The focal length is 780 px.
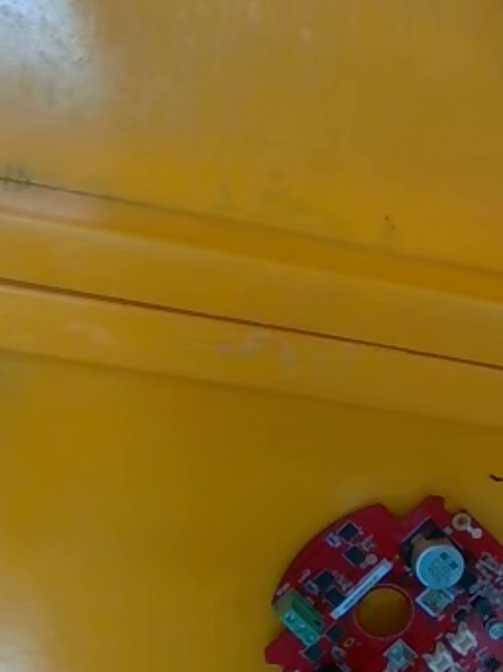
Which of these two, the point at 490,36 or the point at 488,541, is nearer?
the point at 490,36

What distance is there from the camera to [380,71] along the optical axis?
24.2 cm

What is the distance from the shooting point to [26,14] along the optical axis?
22.5cm

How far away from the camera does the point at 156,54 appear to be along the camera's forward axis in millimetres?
232

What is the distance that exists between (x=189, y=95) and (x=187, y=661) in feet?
0.635

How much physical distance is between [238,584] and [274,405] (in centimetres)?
6.8

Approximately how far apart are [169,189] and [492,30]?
10.6cm

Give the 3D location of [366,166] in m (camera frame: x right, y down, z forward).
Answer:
(0.035, -0.051, 0.247)

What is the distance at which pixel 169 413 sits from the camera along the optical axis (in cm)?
25.3

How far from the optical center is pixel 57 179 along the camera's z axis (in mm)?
235

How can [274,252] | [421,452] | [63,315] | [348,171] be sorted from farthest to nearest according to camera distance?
[421,452] > [348,171] > [274,252] > [63,315]

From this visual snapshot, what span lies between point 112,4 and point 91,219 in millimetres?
60

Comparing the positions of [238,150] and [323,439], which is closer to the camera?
[238,150]

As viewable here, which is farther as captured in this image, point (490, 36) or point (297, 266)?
point (490, 36)

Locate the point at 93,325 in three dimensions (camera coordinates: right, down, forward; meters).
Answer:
(-0.037, -0.002, 0.179)

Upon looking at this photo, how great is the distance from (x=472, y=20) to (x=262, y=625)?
0.686 feet

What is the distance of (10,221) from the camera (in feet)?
0.568

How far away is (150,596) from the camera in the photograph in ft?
0.871

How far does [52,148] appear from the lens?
23.3 cm

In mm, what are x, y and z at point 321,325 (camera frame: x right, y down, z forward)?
(16, -2, 187)

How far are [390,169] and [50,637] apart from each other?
0.644ft

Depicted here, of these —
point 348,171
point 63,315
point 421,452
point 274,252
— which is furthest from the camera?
point 421,452

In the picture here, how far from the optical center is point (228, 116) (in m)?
0.238
